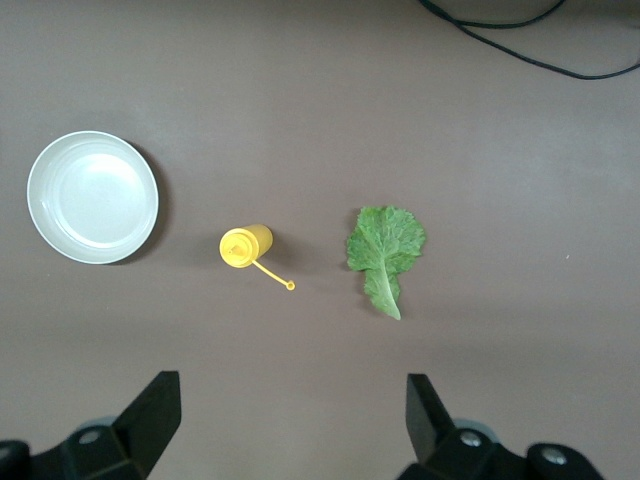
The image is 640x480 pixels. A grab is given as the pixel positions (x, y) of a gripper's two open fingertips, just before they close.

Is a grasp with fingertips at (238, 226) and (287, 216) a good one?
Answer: No

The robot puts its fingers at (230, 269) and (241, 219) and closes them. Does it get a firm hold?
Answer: Yes

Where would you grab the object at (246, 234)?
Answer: [[209, 252], [273, 234]]

